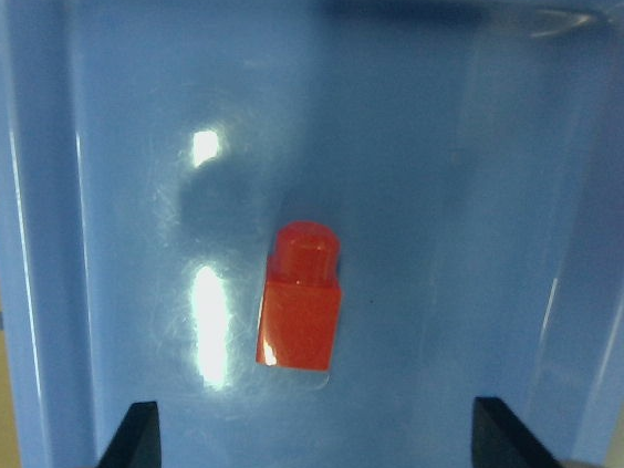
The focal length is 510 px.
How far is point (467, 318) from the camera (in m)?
0.239
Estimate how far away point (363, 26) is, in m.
0.201
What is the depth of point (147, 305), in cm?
23.8
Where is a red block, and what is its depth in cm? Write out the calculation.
Pixel: (299, 308)
Opposite edges: (292, 367), (312, 223)
Apparent span = √((312 − 292)² + (367 − 223)²) = 145 px
Actual span ≈ 6.1 cm
Depth = focal length × actual span / apparent span = 510 × 6.1 / 145 = 21.5 cm
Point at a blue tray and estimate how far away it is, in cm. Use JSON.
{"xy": [17, 235], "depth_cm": 20.1}
